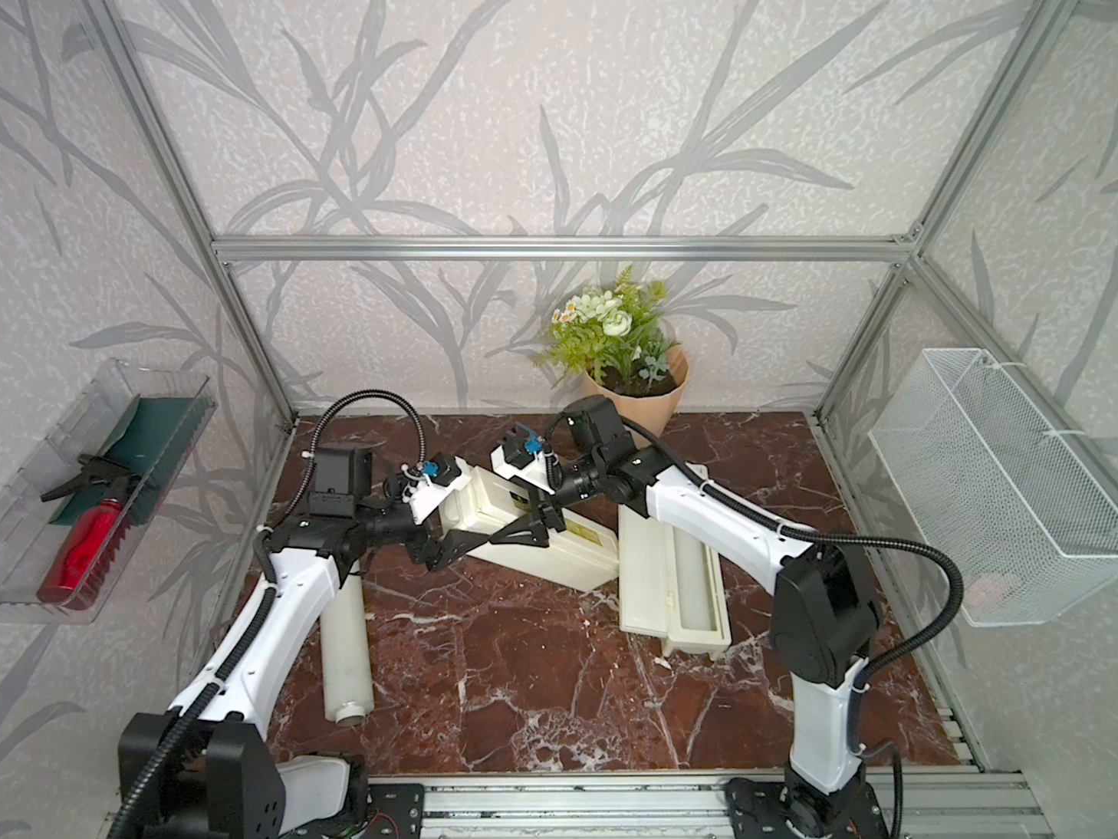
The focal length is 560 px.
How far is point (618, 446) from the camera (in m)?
0.709
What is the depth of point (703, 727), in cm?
82.8
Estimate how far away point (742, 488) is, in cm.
110.4
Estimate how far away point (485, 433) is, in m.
1.195
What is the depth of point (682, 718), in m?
0.832
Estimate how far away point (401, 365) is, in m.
1.181
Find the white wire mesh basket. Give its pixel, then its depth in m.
(985, 526), 0.870 m
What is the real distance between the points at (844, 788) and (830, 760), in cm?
6.1
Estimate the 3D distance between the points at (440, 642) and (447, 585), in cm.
9.8
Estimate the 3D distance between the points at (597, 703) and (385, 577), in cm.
41.1
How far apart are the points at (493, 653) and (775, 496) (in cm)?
61.5
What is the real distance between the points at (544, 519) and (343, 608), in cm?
38.5
